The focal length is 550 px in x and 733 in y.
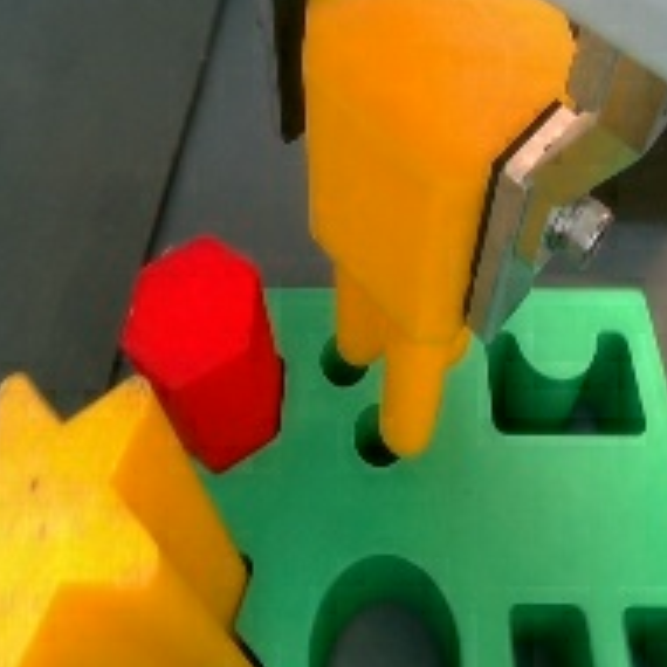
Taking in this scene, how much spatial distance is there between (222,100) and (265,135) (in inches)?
1.84

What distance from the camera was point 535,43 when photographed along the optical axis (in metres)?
0.13

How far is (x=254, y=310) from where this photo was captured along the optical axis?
19.7 centimetres

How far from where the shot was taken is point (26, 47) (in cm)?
31.4

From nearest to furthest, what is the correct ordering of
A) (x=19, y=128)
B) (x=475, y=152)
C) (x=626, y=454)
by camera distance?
(x=475, y=152) < (x=626, y=454) < (x=19, y=128)

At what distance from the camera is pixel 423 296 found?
138 mm

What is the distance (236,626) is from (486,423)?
0.367 ft

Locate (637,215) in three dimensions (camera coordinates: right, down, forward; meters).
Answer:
(0.185, -0.054, 0.324)

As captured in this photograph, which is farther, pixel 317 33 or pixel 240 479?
pixel 240 479

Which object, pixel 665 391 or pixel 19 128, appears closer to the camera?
pixel 665 391

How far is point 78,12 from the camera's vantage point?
34.6cm

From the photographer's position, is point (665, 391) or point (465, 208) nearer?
point (465, 208)

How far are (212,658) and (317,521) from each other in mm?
65

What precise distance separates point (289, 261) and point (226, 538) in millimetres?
173

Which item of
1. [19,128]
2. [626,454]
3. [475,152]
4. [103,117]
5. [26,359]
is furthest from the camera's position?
[103,117]

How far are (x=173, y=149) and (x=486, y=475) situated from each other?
0.27m

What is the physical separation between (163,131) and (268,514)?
236mm

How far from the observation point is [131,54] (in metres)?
0.37

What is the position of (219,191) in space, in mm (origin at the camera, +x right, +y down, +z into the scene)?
(-75, -71, 366)

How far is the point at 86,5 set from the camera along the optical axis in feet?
1.15

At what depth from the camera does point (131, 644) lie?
0.436ft

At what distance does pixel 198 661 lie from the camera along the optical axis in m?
0.15

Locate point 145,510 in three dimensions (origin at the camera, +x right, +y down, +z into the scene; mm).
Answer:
(-43, 31, 130)
